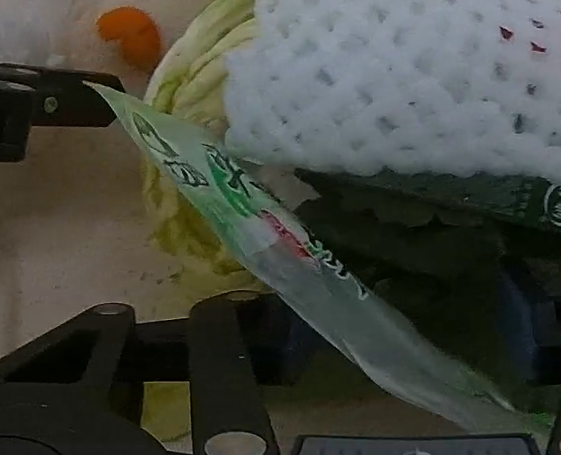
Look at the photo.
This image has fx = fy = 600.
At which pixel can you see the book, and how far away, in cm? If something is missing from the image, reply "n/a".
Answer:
n/a
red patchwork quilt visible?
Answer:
No.
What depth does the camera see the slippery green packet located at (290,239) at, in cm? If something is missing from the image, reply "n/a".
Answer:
12.2
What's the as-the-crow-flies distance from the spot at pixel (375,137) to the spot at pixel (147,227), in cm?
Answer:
10.8
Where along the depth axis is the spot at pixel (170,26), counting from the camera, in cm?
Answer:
25.8
